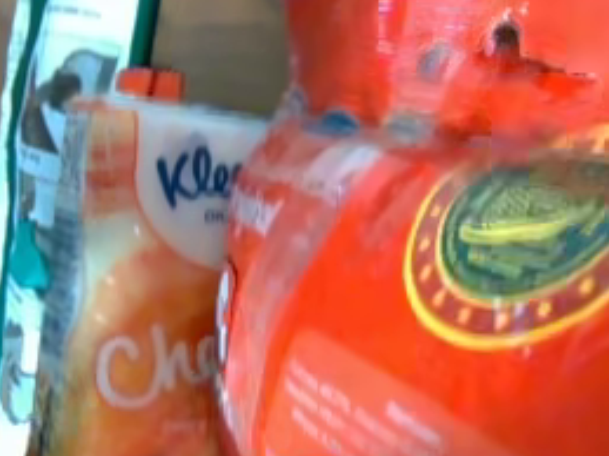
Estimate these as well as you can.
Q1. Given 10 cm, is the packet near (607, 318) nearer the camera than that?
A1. Yes.

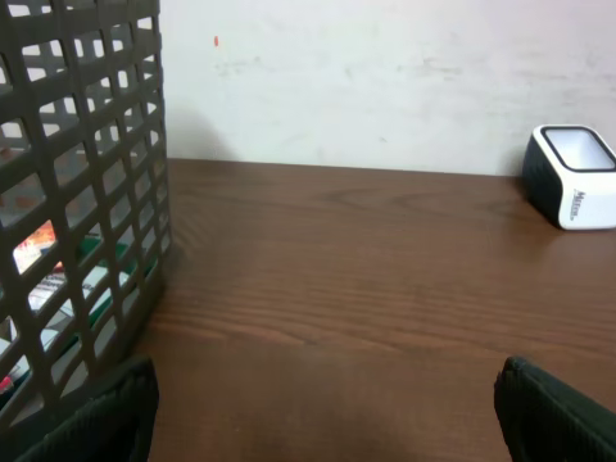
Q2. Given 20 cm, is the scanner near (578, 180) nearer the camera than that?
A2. No.

